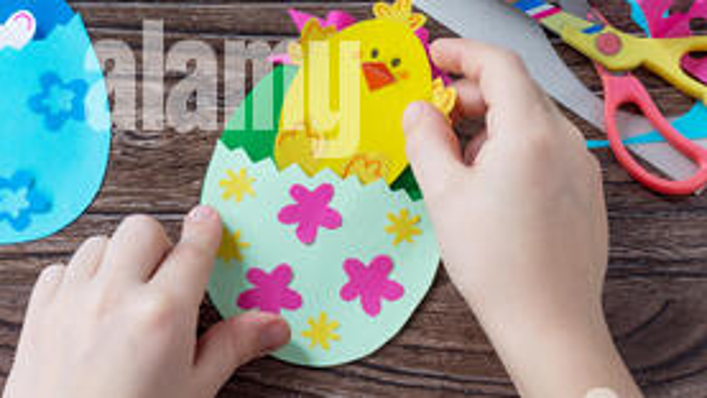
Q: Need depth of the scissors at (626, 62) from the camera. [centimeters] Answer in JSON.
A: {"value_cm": 63.9}
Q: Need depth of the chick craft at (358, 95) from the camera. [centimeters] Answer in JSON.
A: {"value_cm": 64.2}
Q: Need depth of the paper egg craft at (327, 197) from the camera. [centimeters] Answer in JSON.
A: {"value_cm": 63.5}
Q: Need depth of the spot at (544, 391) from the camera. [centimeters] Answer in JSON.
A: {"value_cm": 58.9}
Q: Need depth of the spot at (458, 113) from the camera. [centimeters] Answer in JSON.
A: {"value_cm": 63.5}
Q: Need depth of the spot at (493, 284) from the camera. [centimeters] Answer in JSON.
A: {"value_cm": 59.5}
